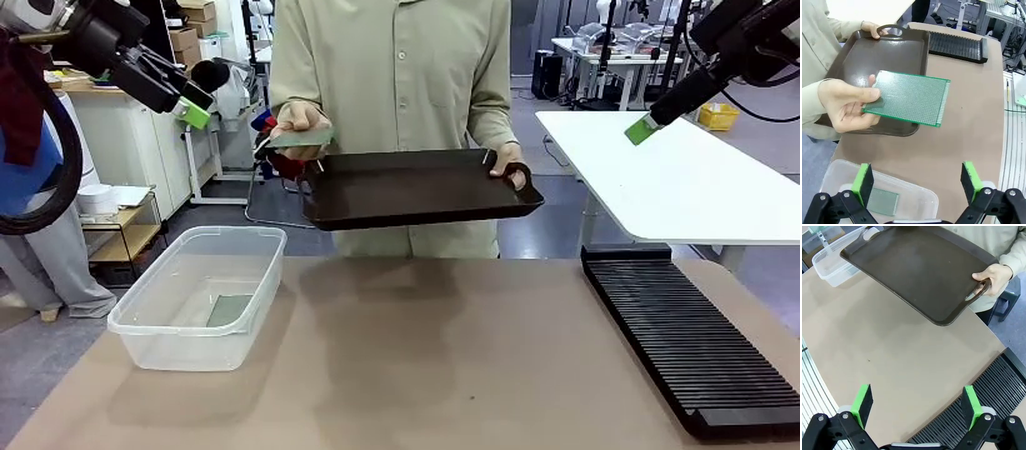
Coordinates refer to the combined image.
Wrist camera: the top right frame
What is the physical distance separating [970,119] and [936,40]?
484 mm

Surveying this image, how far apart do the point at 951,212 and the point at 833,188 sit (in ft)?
1.261

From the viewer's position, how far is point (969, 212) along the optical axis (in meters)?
0.079

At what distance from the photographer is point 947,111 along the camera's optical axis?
0.644 m

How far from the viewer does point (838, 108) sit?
284mm

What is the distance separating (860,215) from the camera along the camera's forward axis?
0.078 metres

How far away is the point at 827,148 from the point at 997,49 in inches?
64.47

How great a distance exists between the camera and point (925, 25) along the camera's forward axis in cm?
96.8

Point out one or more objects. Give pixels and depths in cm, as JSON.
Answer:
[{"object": "dark brown tray", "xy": [893, 51], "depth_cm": 55.5}]

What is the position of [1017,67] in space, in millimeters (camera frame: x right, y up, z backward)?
(1397, 609, -1927)

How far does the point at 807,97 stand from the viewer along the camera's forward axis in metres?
0.290

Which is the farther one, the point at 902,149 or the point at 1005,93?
the point at 1005,93

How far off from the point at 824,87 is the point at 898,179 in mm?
297

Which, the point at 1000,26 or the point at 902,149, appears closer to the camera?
the point at 902,149

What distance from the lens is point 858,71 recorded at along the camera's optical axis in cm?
51.8

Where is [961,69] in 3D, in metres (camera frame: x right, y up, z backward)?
(0.225, 0.201, -0.762)

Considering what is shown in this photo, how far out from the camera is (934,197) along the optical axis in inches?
15.75

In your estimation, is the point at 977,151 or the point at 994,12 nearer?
the point at 977,151
